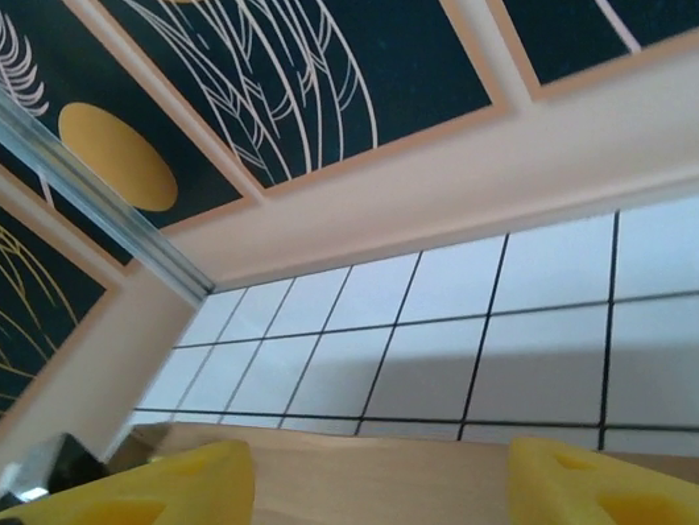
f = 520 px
Please tell me the depth of point <617, 202> as seen from the camera. A rough figure will do.
=> Estimated at 44 cm.
Please tell me the depth of point <629, 3> as seen from the camera. A rough figure will do.
=> Estimated at 36 cm.
Please tell me the depth of point <162, 449> as seen from the camera. A rough figure will do.
=> Estimated at 29 cm.
Please tell me the depth of point <671, 15> as seen from the camera. A rough figure will do.
=> Estimated at 35 cm.
Please tell me the depth of point <364, 118> as seen from the camera. A rough figure will do.
=> Estimated at 51 cm.
Please tell me the depth of point <649, 342> as seen from the camera. A rough figure will do.
=> Estimated at 34 cm.
Point <591, 311> — depth? A rough figure will do.
=> Roughly 38 cm from the viewpoint.
